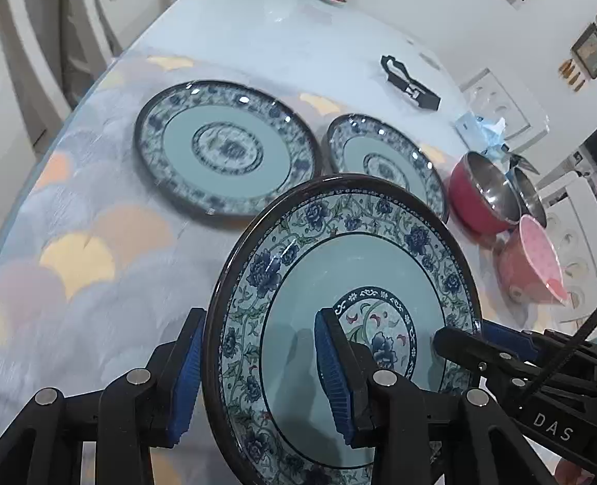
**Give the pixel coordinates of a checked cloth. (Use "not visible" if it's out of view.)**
not visible

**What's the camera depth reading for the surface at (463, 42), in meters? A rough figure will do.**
About 0.86 m.

